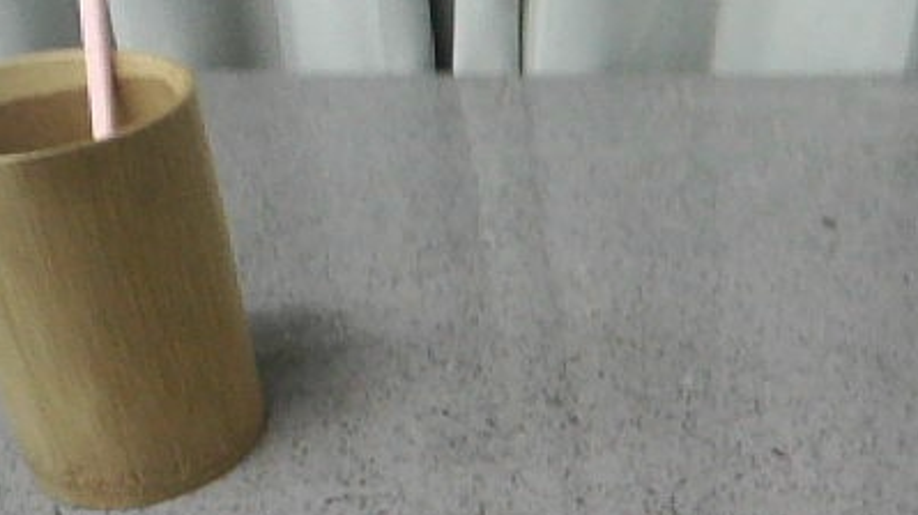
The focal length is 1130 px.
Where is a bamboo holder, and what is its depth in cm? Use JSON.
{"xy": [83, 249], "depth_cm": 31.6}
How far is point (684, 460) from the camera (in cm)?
39.4
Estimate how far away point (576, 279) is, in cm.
49.2
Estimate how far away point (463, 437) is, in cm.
40.3
